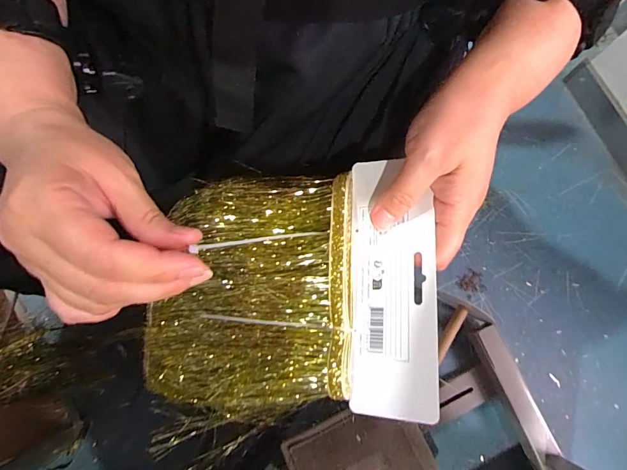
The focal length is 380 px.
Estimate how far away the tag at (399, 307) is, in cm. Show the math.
Edges: (394, 160), (394, 420)
True size ≈ 16.7 cm
Apparent size = 420 - 160 = 260 px
Distance = focal length · true size / apparent size = 380 · 16.7 / 260 = 24.4 cm
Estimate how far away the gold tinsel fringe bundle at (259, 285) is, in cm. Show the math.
Edges: (243, 177), (243, 421)
True size ≈ 18.3 cm
Apparent size = 421 - 177 = 244 px
Distance = focal length · true size / apparent size = 380 · 18.3 / 244 = 28.5 cm
